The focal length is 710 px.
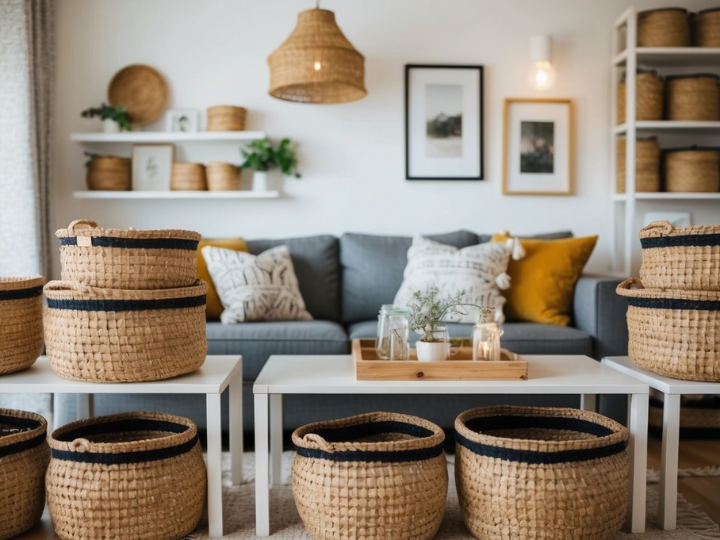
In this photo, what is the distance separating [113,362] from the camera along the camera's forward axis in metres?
1.75

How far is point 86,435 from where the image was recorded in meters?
1.95

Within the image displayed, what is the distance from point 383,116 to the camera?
3740 millimetres

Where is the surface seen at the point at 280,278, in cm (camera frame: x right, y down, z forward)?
(-35, 4, 310)

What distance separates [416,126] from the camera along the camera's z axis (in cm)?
374

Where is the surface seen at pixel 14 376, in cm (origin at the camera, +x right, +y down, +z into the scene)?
(-94, 29, 187)

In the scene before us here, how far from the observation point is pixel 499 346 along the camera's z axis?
6.88ft

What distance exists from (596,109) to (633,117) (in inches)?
13.3

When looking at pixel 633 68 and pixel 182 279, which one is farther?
pixel 633 68

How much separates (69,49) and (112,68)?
0.25 metres

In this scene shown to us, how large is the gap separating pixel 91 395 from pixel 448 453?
1308mm

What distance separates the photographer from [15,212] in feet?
10.1

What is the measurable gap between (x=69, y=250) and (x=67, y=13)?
2.39 m

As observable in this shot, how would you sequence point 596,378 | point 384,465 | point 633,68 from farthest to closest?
1. point 633,68
2. point 596,378
3. point 384,465

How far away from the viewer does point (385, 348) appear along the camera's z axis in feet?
6.91

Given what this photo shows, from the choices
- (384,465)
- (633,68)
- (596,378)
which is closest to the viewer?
(384,465)

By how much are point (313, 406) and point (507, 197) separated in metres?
1.74

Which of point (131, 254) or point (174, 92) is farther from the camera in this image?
point (174, 92)

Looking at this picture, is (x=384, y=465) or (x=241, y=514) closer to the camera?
(x=384, y=465)

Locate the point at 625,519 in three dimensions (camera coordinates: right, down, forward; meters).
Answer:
(0.73, 0.69, 1.98)

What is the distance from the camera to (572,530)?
5.60ft

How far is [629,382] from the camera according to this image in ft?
6.35

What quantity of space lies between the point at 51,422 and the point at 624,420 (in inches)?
93.1
